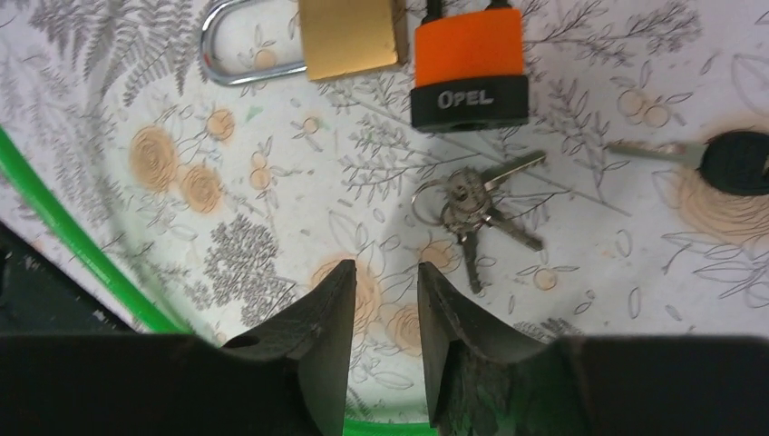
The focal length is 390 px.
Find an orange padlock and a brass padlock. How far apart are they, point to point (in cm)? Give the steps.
Orange padlock: pixel (471, 82), depth: about 14.6 cm
Brass padlock: pixel (354, 31), depth: about 16.5 cm
Difference in the image plane: about 5.4 cm
Depth difference = 16.5 - 14.6 = 1.9 cm
Total distance = sqrt(difference in the image plane^2 + depth difference^2) = sqrt(5.4^2 + 1.9^2) = 5.7 cm
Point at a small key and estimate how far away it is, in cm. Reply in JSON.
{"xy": [730, 159], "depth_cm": 13.6}
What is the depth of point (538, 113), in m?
0.161
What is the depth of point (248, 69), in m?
0.206
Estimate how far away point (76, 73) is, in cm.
25.1
